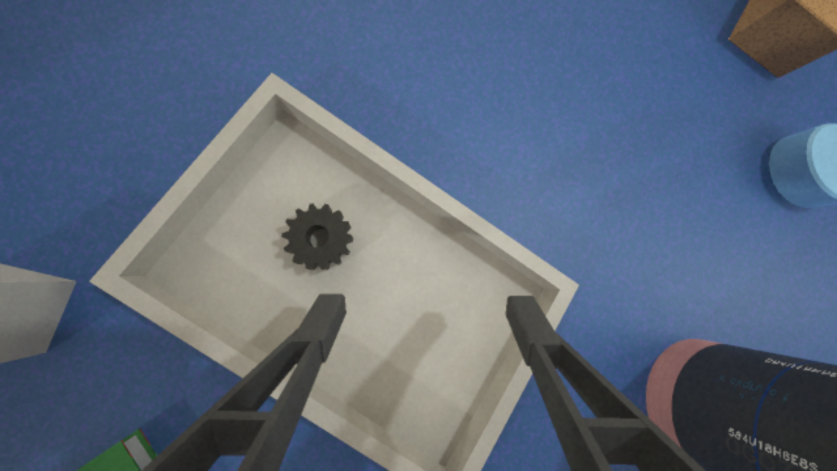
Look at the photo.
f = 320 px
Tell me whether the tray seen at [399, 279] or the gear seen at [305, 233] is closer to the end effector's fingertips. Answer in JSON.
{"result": "tray"}
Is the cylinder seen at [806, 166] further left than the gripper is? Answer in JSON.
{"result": false}
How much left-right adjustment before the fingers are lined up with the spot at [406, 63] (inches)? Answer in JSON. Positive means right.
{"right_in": -0.5}
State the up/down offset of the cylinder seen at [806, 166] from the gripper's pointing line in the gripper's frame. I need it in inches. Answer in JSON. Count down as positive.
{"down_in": -1.6}
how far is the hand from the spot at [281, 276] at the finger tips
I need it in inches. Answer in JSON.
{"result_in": 2.9}
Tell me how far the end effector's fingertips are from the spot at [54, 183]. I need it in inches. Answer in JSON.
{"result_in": 7.0}
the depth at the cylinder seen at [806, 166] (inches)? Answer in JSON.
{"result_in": 7.3}
